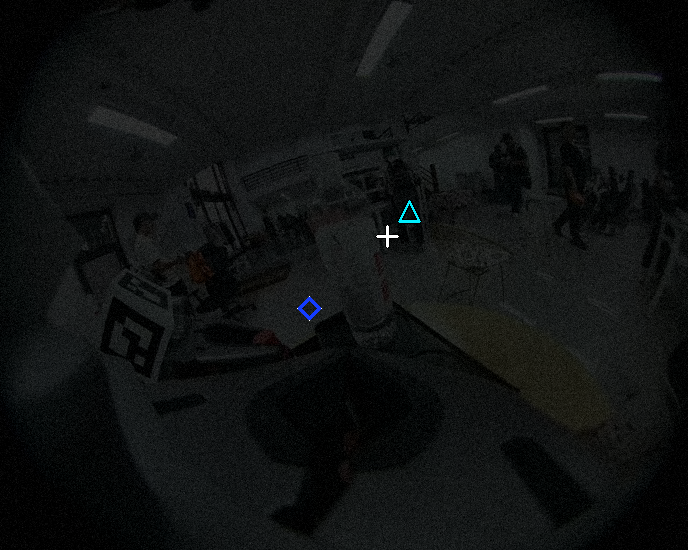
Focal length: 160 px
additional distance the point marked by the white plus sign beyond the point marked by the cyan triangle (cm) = 126
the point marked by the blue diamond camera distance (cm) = 185
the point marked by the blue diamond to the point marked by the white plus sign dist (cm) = 228
